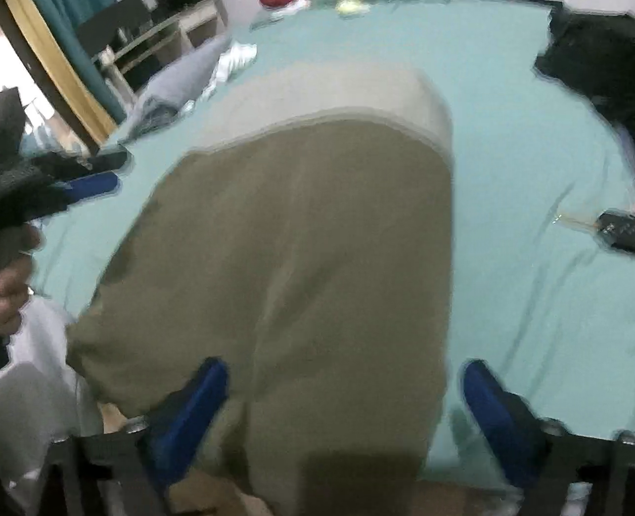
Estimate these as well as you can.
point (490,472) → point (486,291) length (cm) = 11.0
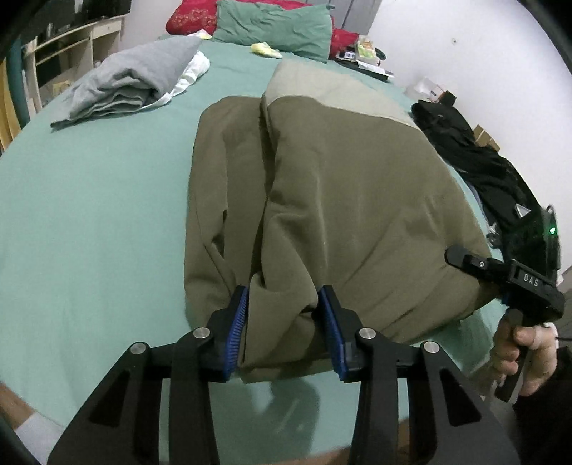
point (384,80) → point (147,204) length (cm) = 144.3
